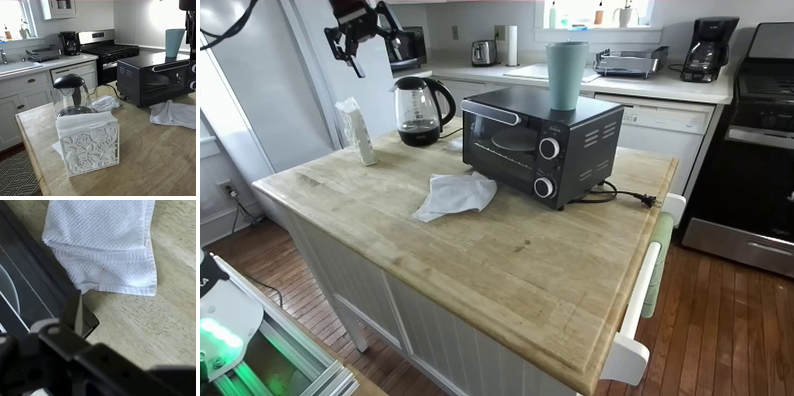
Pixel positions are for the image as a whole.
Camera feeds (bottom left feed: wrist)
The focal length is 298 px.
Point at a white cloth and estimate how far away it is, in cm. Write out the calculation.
Pixel: (100, 211)
Endpoints: (46, 215), (151, 220)
Apparent size = sqrt((151 - 46)^2 + (220 - 215)^2) = 105 px
True size: about 16.7 cm
Depth = focal length * true size / apparent size = 298 * 16.7 / 105 = 47.4 cm
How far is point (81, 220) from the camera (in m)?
0.460
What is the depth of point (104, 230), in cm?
45.3
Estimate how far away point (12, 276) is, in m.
0.414
